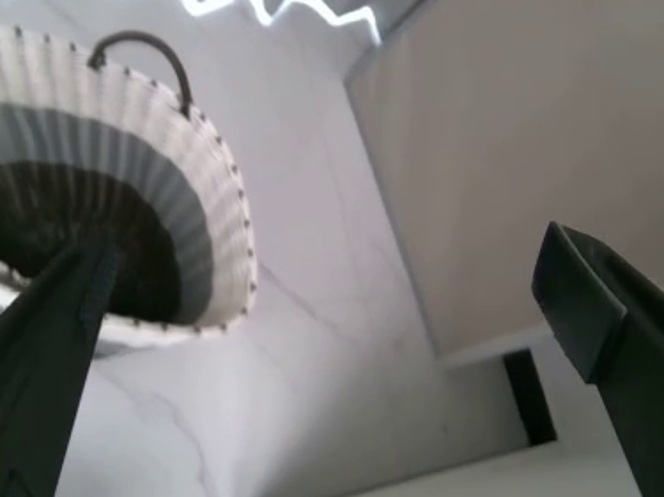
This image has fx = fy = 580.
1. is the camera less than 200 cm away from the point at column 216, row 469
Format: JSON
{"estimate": true}
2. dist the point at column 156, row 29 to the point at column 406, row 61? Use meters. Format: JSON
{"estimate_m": 0.609}
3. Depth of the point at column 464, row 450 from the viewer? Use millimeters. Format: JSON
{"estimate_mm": 1367}
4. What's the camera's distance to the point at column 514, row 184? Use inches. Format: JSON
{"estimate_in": 48.5}
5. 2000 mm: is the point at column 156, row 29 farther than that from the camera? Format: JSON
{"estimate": false}
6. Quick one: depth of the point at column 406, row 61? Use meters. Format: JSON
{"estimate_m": 1.431}
